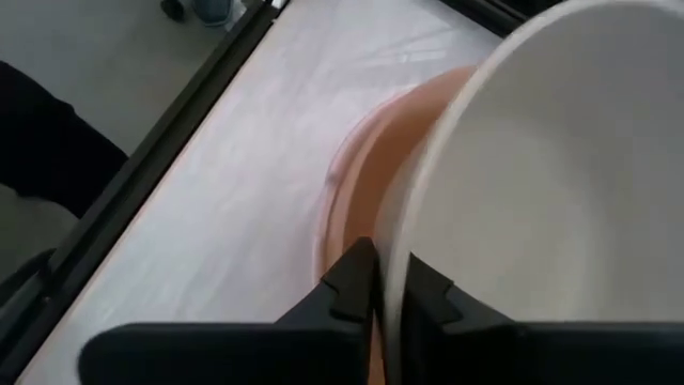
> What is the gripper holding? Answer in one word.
bowl
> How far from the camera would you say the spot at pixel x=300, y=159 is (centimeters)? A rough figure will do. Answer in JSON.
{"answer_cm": 22}
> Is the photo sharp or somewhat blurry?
Somewhat blurry
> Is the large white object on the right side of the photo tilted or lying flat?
Tilted on its side
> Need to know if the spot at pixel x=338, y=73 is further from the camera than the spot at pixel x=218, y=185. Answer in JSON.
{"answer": true}
